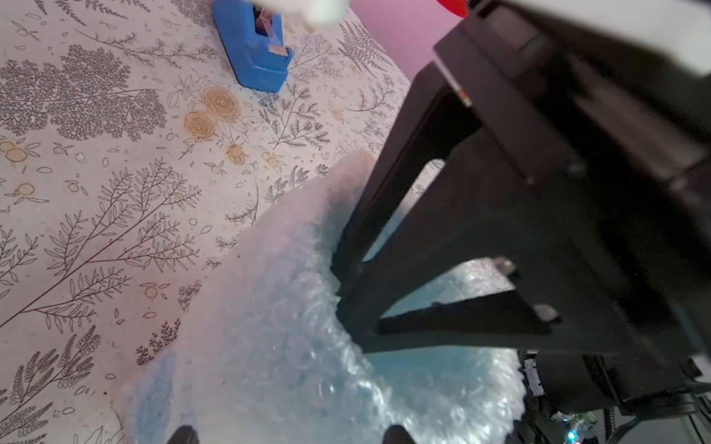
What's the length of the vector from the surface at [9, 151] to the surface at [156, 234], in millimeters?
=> 100mm
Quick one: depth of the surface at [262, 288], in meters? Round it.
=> Its depth is about 0.12m.
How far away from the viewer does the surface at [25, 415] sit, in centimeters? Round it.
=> Somewhere near 18cm.
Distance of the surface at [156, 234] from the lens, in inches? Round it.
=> 10in or so.
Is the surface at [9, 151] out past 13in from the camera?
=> No.
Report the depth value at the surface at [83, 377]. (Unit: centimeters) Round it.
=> 20cm from the camera.
